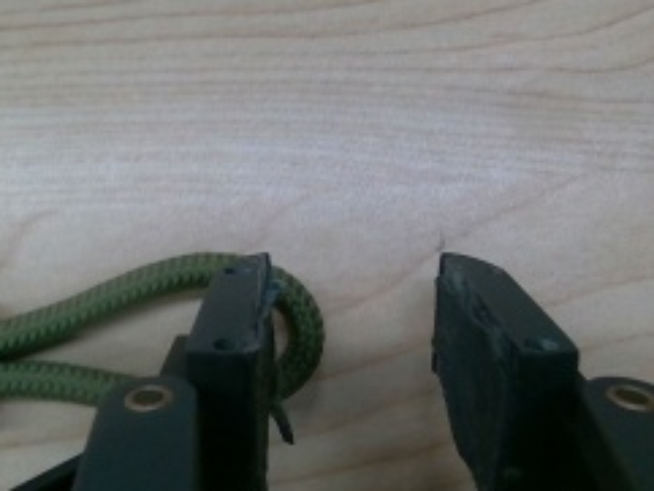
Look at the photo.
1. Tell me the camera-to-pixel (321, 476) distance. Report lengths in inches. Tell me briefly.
Pixel (321, 476) sits about 4.5 in away.
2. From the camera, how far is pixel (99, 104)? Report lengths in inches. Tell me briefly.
Approximately 4.8 in.
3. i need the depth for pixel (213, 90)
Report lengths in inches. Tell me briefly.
I'd say 4.9 in.
